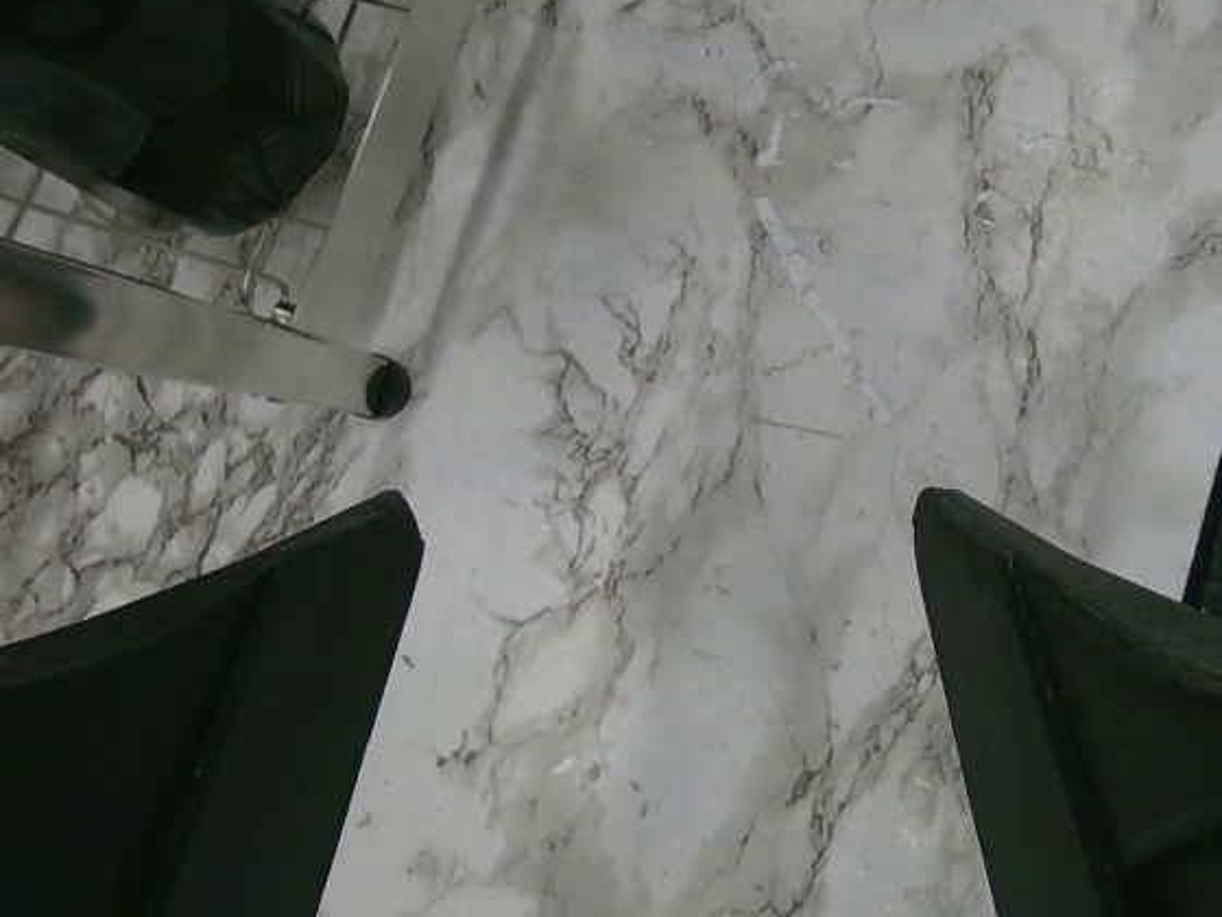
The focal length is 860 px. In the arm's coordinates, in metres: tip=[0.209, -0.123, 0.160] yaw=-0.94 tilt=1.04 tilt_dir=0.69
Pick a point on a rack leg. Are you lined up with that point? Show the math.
Rack leg: at (75, 311)
Spot straight below the gripper: (726, 525)
Offset right in the picture ≈ -0.120 m
Offset up in the picture ≈ 0.041 m
Picture right, in the arm's axes = (cos(yaw), sin(yaw)) = (cos(-0.94), sin(-0.94)) = (0.590, -0.808)
Picture up, in the arm's axes = (-sin(yaw), cos(yaw)) = (0.808, 0.590)
Move = offset right × picture right + offset up × picture up = -0.120 × (0.590, -0.808) + 0.041 × (0.808, 0.590) = (-0.038, 0.121) m
New position = tip + move = (0.209, -0.123) + (-0.038, 0.121) = (0.171, -0.002) m
Distance to move = √((-0.038)² + 0.121²) = 0.127 m
Lined up (within 0.02 m)? 0.127 ≥ 0.02, so no
